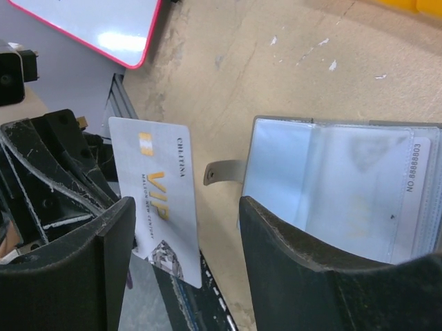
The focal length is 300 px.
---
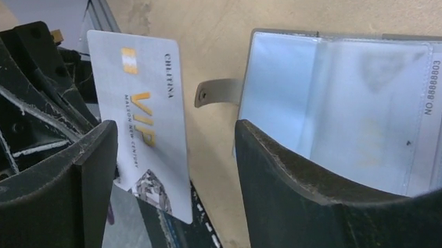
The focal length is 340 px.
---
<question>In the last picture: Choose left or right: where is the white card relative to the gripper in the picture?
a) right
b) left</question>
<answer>b) left</answer>
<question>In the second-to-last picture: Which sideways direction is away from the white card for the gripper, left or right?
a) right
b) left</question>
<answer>a) right</answer>
